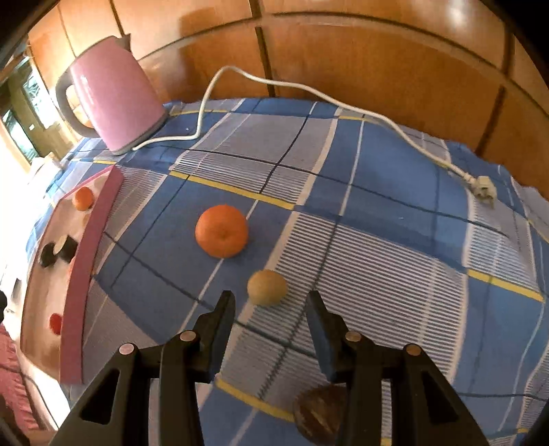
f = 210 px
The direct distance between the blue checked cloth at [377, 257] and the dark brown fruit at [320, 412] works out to 120 mm.
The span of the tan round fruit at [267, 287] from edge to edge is 28 mm.
